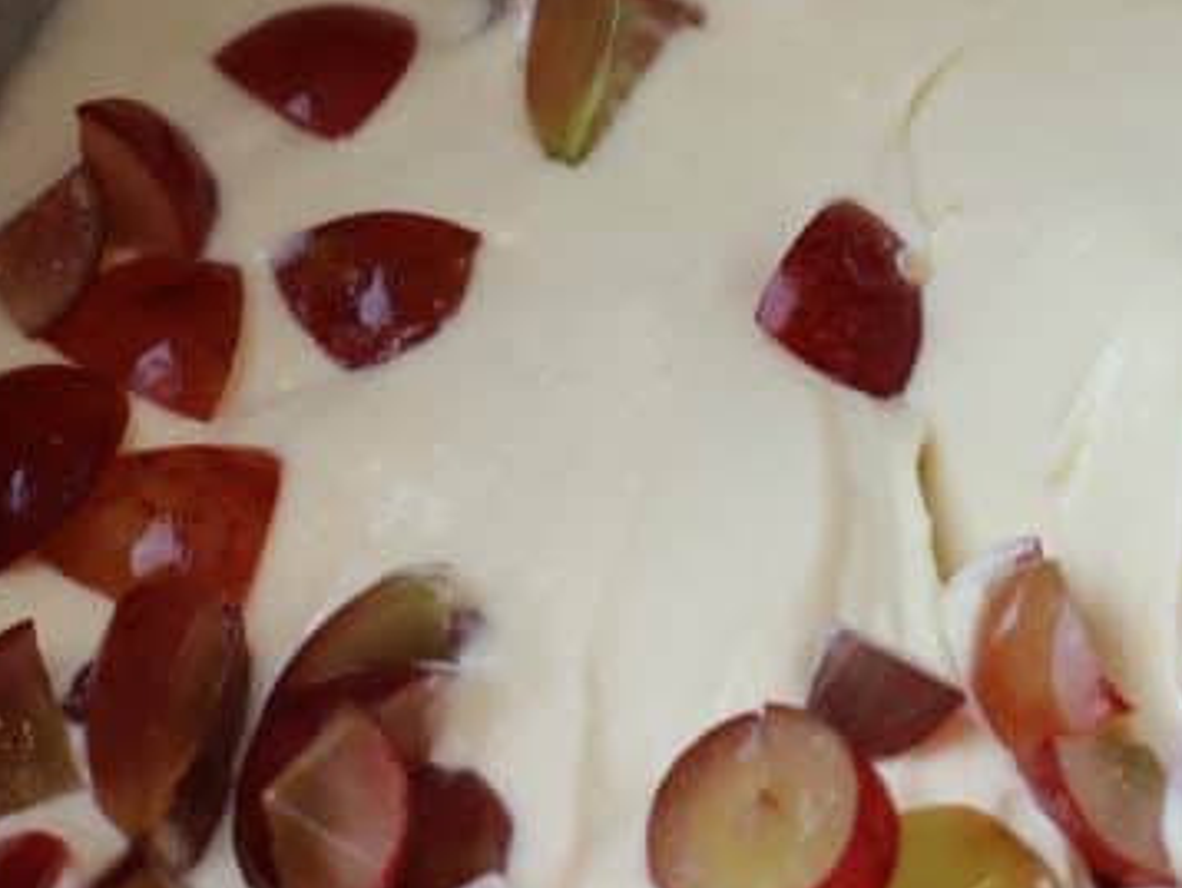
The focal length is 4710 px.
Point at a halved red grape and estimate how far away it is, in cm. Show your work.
Pixel: (167, 714)
Opposite edges: (160, 853), (173, 578)
Apparent size = √((173 − 160)² + (853 − 578)²) = 275 px
Physical size ≈ 2.0 cm
Depth = focal length × physical size / apparent size = 4710 × 2.0 / 275 = 34.3 cm
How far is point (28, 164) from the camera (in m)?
0.36
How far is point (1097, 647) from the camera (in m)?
0.36
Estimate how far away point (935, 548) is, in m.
0.36
